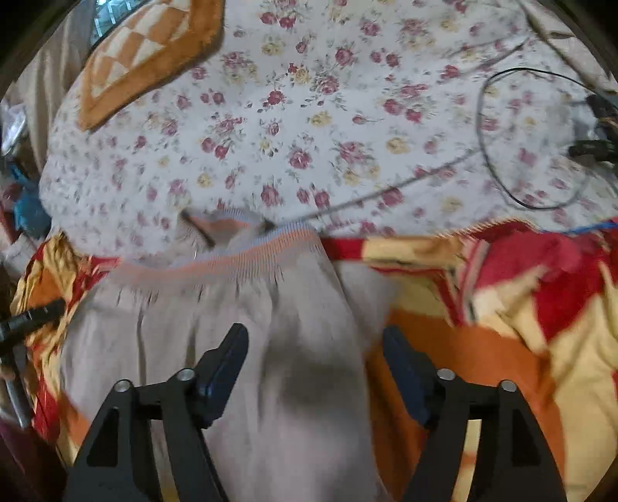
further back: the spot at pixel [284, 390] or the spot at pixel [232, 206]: the spot at pixel [232, 206]
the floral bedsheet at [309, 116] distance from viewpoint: 0.261 m
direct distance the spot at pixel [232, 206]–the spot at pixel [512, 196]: 0.386 m
